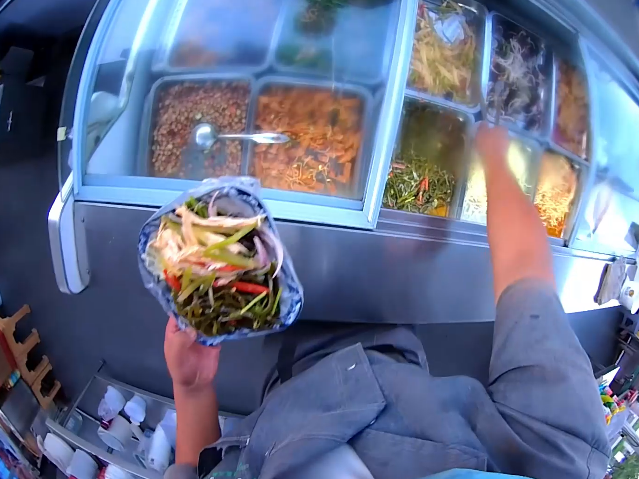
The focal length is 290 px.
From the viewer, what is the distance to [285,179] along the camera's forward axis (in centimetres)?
68.0

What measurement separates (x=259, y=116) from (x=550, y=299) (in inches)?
26.39

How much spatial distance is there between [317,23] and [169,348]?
2.515 feet

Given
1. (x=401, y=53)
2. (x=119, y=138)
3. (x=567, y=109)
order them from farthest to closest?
(x=567, y=109)
(x=119, y=138)
(x=401, y=53)

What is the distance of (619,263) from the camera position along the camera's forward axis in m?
0.60

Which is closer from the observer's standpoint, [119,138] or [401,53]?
[401,53]

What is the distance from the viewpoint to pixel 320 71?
1.955 ft

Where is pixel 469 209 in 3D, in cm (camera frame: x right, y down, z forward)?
(43.8, -9.0, 75.6)

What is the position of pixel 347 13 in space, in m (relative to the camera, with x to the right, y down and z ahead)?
(0.047, -0.597, 0.581)

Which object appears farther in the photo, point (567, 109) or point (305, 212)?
point (567, 109)

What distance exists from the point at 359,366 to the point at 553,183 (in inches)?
35.35

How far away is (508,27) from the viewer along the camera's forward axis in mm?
570

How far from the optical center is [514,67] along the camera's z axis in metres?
0.60

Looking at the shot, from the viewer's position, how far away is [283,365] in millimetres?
481

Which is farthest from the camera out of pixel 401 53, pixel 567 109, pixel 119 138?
pixel 567 109

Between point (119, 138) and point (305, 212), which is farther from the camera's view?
point (119, 138)

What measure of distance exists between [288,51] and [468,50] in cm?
52.3

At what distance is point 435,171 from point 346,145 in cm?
24.5

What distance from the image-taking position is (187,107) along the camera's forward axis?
0.61 m

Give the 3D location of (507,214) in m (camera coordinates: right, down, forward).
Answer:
(0.278, -0.038, 0.359)

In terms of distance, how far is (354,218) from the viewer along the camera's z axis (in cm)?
50.5

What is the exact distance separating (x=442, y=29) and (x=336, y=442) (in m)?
0.95

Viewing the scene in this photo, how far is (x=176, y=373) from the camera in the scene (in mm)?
333
